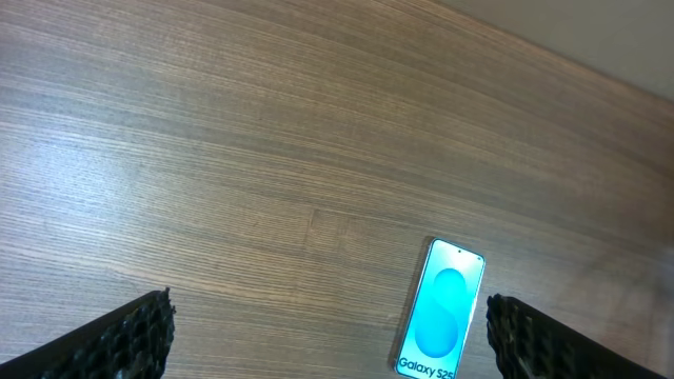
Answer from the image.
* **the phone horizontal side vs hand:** Right.
